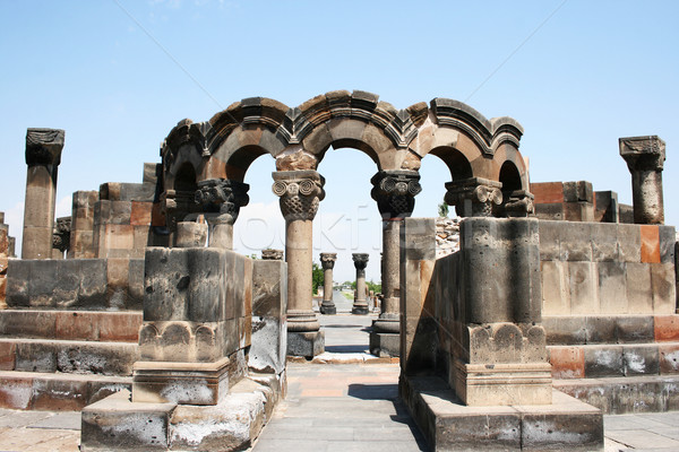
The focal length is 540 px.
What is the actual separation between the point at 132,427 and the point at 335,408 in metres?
1.98

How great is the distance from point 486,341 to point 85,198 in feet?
34.8

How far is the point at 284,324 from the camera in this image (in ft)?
17.3

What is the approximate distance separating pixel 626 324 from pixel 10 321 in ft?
20.0

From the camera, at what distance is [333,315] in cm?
2222

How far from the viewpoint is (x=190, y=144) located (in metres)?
10.3

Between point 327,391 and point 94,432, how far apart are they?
2835 mm

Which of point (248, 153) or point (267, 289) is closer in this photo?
point (267, 289)

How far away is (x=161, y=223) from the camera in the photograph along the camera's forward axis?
10.9 m

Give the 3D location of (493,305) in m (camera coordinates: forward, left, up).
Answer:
(3.68, -1.05, -0.54)

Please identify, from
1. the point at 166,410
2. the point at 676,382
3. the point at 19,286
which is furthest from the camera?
the point at 19,286

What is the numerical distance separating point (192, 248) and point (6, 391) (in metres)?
2.68

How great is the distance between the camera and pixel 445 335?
180 inches

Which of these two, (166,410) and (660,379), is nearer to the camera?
(166,410)

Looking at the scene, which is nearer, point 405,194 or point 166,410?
point 166,410

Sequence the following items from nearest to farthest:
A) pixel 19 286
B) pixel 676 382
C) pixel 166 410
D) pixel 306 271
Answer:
pixel 166 410
pixel 676 382
pixel 19 286
pixel 306 271

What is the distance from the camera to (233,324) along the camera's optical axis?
14.0 ft

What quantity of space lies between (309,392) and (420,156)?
16.4ft

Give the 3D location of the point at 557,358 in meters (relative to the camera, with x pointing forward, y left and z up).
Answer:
(4.82, -1.94, -1.18)

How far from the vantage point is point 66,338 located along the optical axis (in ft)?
17.6

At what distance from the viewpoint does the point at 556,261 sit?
5.13 meters

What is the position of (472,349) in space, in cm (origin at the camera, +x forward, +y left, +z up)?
(363, -89, -83)

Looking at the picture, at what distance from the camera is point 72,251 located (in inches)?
458
